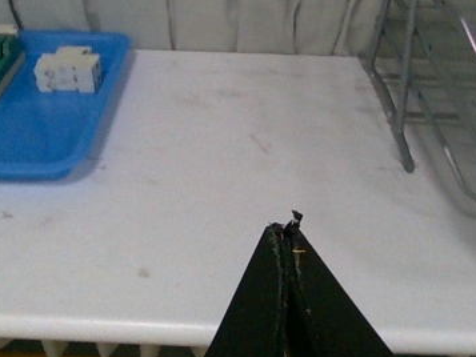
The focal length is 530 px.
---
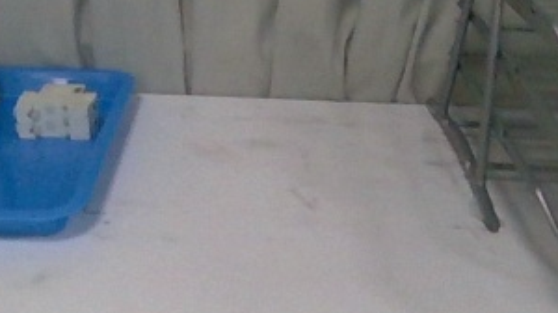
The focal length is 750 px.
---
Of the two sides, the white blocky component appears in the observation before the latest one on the left.
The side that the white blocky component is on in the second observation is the left.
